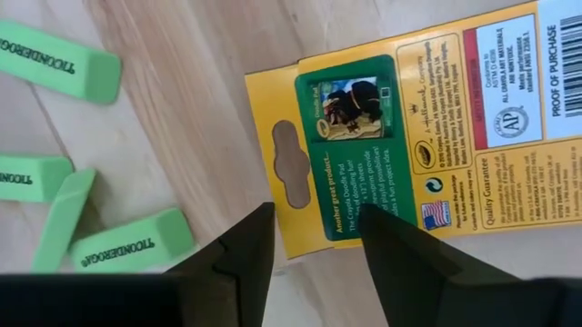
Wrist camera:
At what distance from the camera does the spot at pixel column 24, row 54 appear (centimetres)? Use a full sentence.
The picture puts the spot at pixel column 24, row 54 at a depth of 12.3 cm.
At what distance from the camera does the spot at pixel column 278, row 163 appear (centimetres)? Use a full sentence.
The picture puts the spot at pixel column 278, row 163 at a depth of 10.8 cm.
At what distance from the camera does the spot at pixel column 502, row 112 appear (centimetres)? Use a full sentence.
The picture puts the spot at pixel column 502, row 112 at a depth of 9.0 cm.
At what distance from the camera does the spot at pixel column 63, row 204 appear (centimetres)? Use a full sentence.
The picture puts the spot at pixel column 63, row 204 at a depth of 12.5 cm.
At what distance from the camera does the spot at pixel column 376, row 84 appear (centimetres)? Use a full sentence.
The picture puts the spot at pixel column 376, row 84 at a depth of 9.5 cm.
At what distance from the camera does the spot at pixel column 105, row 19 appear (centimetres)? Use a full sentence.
The picture puts the spot at pixel column 105, row 19 at a depth of 12.3 cm.
